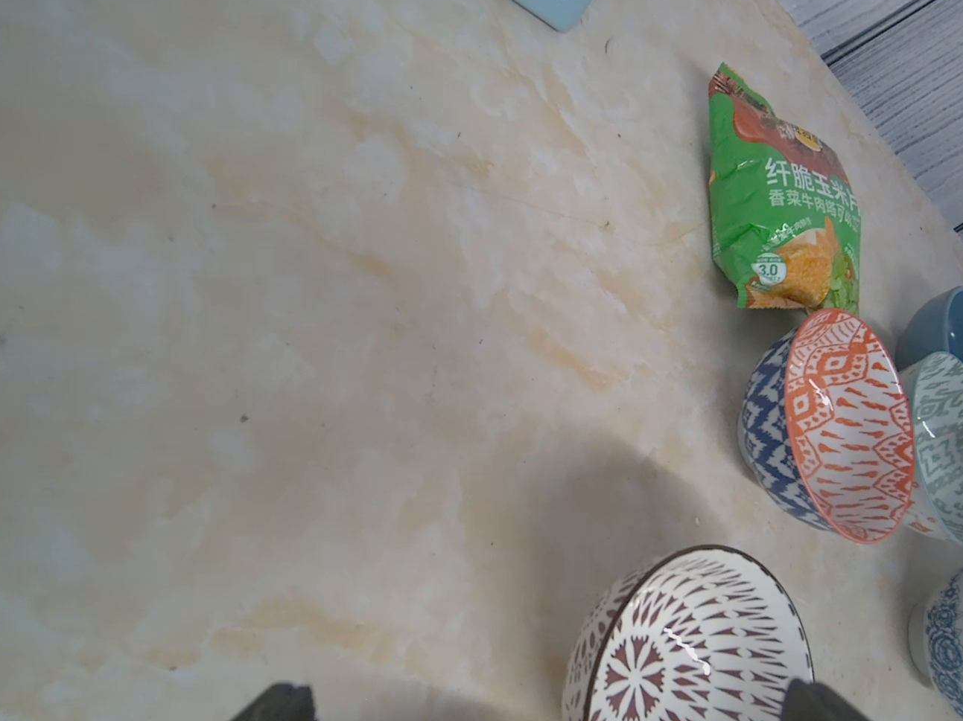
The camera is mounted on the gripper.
### What's the remaining forward stroke to the green snack bag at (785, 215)?
0.239 metres

### What's the left-right and up-down distance between where the gripper is pointing and the green snack bag?
Right: 0.148 metres, up: 0.050 metres

